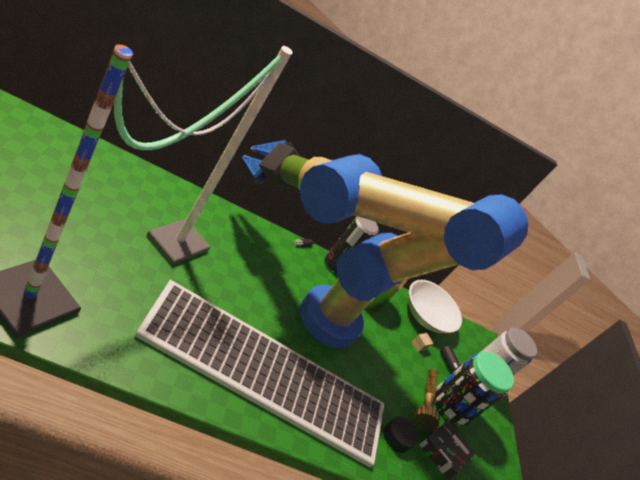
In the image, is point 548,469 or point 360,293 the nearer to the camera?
point 360,293

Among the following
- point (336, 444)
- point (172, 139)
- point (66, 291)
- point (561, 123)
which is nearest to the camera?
point (172, 139)

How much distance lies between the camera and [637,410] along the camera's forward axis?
130.4 cm

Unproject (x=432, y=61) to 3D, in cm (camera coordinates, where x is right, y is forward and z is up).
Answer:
(71.3, 411.2, 113.2)

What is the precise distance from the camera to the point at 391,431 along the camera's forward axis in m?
1.10

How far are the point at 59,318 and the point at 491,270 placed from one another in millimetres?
2664

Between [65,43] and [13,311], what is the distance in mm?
853

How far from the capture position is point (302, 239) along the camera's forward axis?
1.35 metres

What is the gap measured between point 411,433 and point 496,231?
1.328 ft

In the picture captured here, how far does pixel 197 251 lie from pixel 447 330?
0.56 meters

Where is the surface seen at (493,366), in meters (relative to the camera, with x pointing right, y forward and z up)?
(0.316, 1.181, -0.230)

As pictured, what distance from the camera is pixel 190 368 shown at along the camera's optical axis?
3.310ft

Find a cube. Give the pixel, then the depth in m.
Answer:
[422,342], 1.305 m

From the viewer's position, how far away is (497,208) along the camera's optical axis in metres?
0.96

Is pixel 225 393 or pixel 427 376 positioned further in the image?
pixel 427 376

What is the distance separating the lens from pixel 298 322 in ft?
3.93

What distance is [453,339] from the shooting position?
4.604 feet

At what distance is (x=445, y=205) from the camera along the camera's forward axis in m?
0.99

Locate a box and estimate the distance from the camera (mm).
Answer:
(447, 449), 1132 mm
